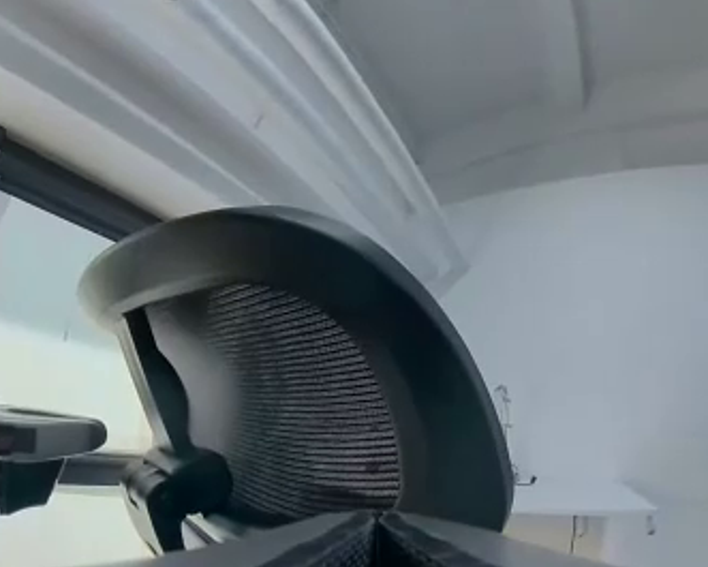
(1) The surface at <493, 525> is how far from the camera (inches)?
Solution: Maybe 4.5in.
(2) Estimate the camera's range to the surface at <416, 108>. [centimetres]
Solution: Its depth is about 231.7cm.
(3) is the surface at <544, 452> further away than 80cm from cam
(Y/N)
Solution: Y
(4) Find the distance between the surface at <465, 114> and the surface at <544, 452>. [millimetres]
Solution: It comes to 2351mm.
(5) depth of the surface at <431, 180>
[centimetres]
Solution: It's roughly 241.0cm from the lens.
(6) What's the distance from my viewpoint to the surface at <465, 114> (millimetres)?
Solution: 2330mm from the camera.
